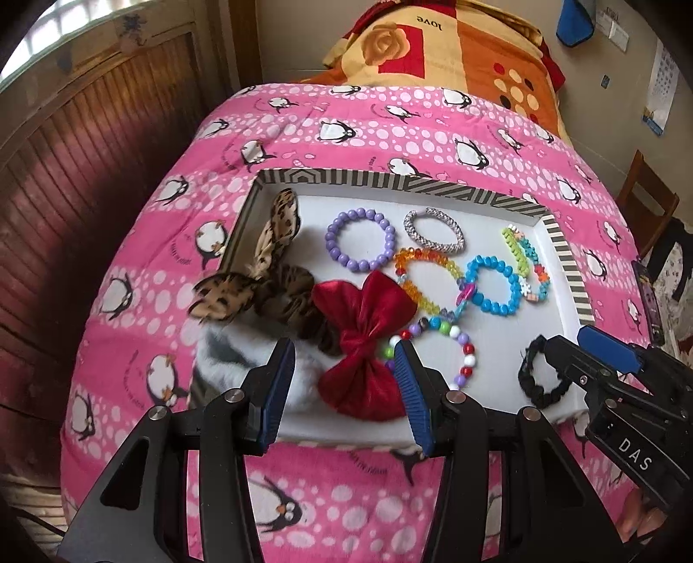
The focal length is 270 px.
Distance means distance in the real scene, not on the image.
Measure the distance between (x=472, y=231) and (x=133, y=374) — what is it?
352 millimetres

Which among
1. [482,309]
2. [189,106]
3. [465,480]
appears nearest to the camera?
[465,480]

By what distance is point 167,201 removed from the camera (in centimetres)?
25.0

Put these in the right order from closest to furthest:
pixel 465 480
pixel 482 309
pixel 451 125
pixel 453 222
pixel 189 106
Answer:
pixel 465 480 < pixel 482 309 < pixel 453 222 < pixel 451 125 < pixel 189 106

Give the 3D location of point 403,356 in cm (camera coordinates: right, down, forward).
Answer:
(2.5, 3.0, 10.6)

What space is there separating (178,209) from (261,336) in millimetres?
196

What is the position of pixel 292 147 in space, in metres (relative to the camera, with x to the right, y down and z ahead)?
(-0.066, -0.176, 0.311)

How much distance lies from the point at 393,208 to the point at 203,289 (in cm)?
20.0

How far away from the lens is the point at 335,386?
15.5 centimetres

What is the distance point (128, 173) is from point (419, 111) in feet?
1.634

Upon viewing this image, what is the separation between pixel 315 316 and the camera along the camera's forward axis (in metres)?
0.172

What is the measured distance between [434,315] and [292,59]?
0.759 m

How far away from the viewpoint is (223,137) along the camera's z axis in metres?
0.305

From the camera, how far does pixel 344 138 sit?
319 millimetres

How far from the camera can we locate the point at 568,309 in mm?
202

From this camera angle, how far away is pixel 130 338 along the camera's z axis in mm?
181

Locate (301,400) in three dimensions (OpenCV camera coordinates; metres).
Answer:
(-0.022, 0.062, 0.131)

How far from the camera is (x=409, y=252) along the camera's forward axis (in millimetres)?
228

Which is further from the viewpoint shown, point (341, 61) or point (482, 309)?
point (341, 61)

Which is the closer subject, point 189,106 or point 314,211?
point 314,211

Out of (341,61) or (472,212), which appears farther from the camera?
(341,61)

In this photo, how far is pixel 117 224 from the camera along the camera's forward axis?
12.77 inches

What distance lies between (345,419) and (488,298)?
6.30 inches
